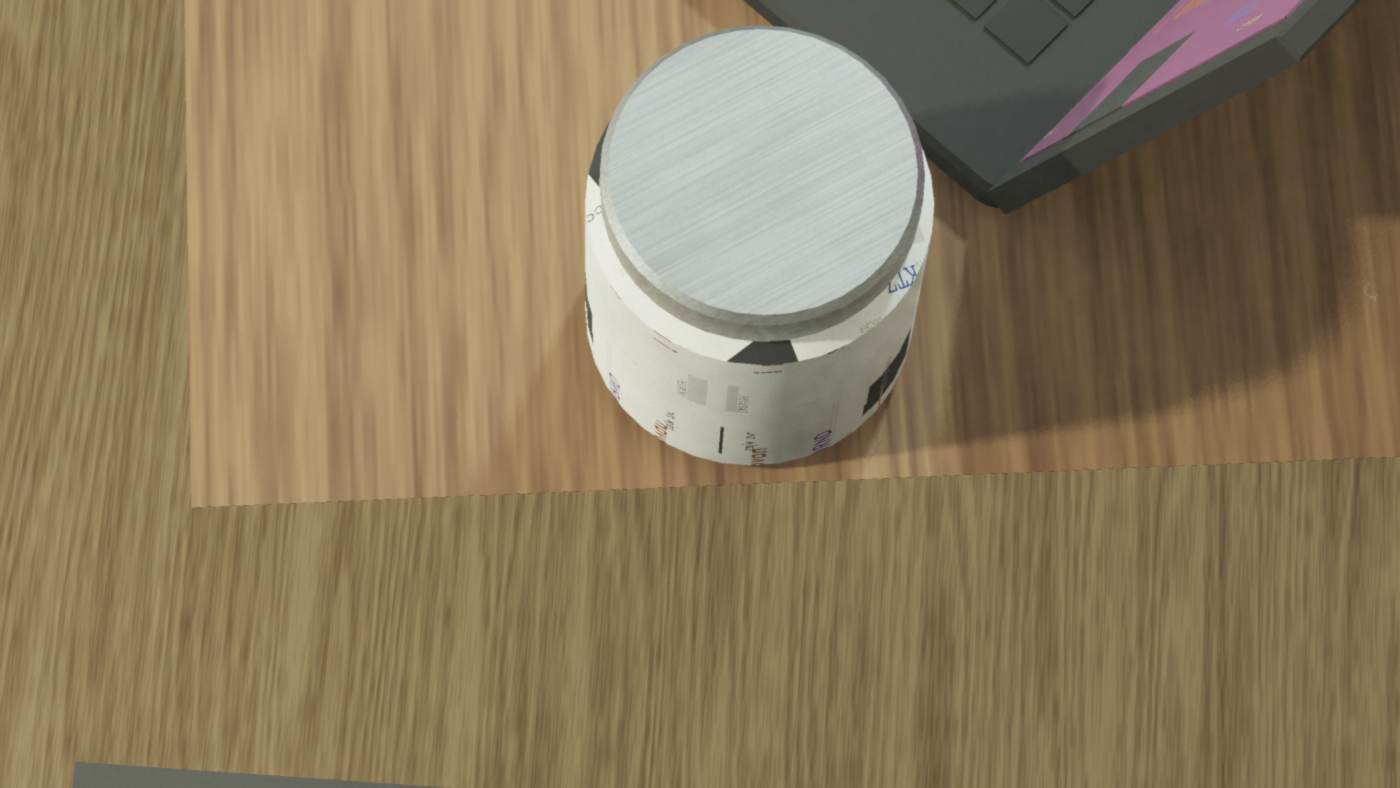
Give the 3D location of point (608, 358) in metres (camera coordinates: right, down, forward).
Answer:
(-0.024, -0.009, 1.132)

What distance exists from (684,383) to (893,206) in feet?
0.24

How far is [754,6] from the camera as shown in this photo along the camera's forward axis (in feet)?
3.91

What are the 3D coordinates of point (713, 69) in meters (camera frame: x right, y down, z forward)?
(0.003, -0.080, 1.080)

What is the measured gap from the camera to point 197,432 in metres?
1.15

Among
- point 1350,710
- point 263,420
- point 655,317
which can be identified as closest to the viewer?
point 655,317

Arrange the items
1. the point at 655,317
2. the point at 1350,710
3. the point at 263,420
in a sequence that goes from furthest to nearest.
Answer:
the point at 1350,710 → the point at 263,420 → the point at 655,317

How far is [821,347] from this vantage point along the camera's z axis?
1.08 meters

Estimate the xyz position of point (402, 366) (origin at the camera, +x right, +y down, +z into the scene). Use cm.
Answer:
(-7.8, -0.7, 115.9)

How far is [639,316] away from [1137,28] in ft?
0.62

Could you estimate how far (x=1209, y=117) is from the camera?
1190 mm

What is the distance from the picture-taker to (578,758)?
2.04 metres

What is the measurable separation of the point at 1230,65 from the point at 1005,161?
175 millimetres

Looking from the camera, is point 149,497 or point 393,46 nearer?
point 393,46

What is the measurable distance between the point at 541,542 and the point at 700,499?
0.08 meters

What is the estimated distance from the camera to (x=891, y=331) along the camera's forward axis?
109.8cm

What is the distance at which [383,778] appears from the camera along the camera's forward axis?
203.0 cm

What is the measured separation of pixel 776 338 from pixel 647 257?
0.123 feet

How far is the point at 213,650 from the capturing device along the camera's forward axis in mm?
2049

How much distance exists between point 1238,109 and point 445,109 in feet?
0.70

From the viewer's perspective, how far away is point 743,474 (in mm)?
1151

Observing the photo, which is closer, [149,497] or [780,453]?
[780,453]
